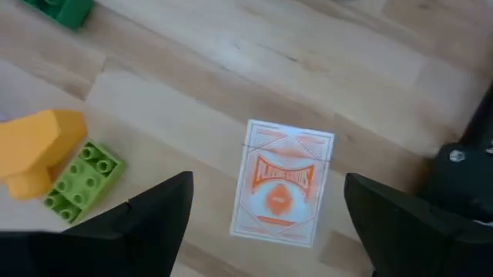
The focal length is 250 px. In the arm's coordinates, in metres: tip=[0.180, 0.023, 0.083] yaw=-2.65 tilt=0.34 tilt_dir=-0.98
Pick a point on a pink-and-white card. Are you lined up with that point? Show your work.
Pink-and-white card: at (284, 181)
Going straight down, the gripper lands at: (264, 158)
Error right in the image ≈ 0.017 m
Error up in the image ≈ -0.018 m
Image right, in the arm's axes = (cos(yaw), sin(yaw)) = (cos(-2.65), sin(-2.65)) = (-0.882, -0.472)
Image up, in the arm's axes = (-sin(yaw), cos(yaw)) = (0.472, -0.882)
Move = error right × image right + error up × image up = 0.017 × (-0.882, -0.472) + (-0.018) × (0.472, -0.882) = (-0.023, 0.008) m
New position = tip + move = (0.180, 0.023) + (-0.023, 0.008) = (0.157, 0.031) m
Distance to move = √((-0.023)² + 0.008²) = 0.024 m
Lined up (within 0.02 m)? 0.024 ≥ 0.02, so no
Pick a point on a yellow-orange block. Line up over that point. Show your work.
Yellow-orange block: at (38, 150)
Going straight down, the gripper lands at: (264, 158)
Error right in the image ≈ -0.165 m
Error up in the image ≈ 0.009 m
Image right, in the arm's axes = (cos(yaw), sin(yaw)) = (cos(-2.65), sin(-2.65)) = (-0.882, -0.472)
Image up, in the arm's axes = (-sin(yaw), cos(yaw)) = (0.472, -0.882)
Move = error right × image right + error up × image up = -0.165 × (-0.882, -0.472) + 0.009 × (0.472, -0.882) = (0.150, 0.070) m
New position = tip + move = (0.180, 0.023) + (0.150, 0.070) = (0.330, 0.093) m
Distance to move = √(0.150² + 0.070²) = 0.166 m
Lined up before moving (within 0.02 m)? 0.166 ≥ 0.02, so no
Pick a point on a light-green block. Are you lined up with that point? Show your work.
Light-green block: at (83, 183)
Going straight down, the gripper lands at: (264, 158)
Error right in the image ≈ -0.140 m
Error up in the image ≈ -0.017 m
Image right, in the arm's axes = (cos(yaw), sin(yaw)) = (cos(-2.65), sin(-2.65)) = (-0.882, -0.472)
Image up, in the arm's axes = (-sin(yaw), cos(yaw)) = (0.472, -0.882)
Move = error right × image right + error up × image up = -0.140 × (-0.882, -0.472) + (-0.017) × (0.472, -0.882) = (0.115, 0.081) m
New position = tip + move = (0.180, 0.023) + (0.115, 0.081) = (0.295, 0.104) m
Distance to move = √(0.115² + 0.081²) = 0.141 m
Lined up (within 0.02 m)? 0.141 ≥ 0.02, so no
